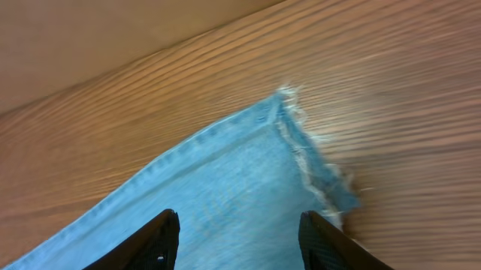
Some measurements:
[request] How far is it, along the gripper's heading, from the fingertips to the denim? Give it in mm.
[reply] About 127 millimetres along the axis.
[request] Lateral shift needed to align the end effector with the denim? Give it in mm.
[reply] That's 5 millimetres to the right.
